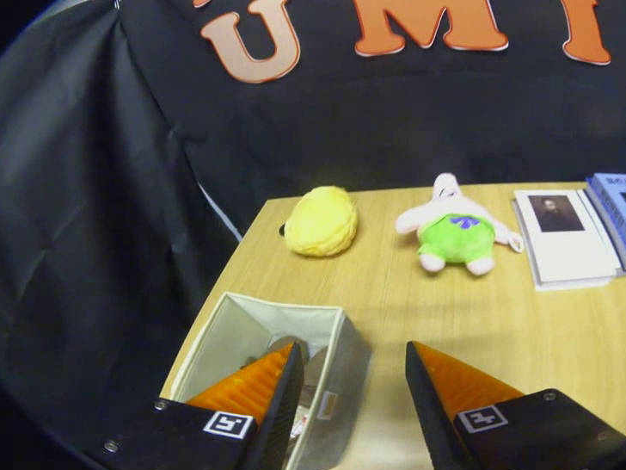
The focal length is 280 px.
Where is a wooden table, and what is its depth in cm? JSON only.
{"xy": [567, 340], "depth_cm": 32.4}
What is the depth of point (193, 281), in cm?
94.1
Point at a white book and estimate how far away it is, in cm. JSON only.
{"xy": [564, 238], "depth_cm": 44.1}
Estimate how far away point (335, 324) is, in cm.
29.0
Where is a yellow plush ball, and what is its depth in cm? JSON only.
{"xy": [322, 222], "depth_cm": 56.1}
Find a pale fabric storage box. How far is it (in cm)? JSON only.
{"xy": [319, 321], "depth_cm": 34.5}
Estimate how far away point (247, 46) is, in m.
0.571
